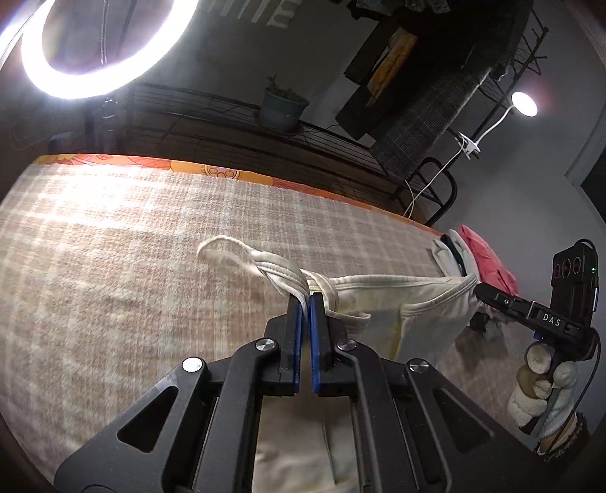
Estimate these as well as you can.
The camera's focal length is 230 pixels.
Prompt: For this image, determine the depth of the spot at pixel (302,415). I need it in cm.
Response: 15.4 cm

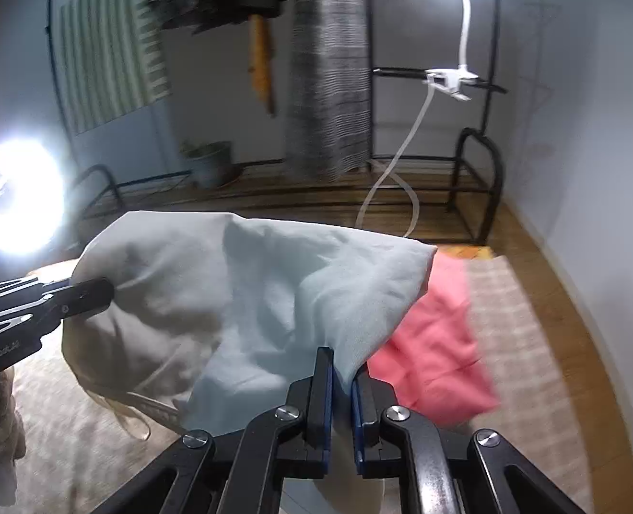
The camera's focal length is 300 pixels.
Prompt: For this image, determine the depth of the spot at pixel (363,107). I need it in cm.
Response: 62.8 cm

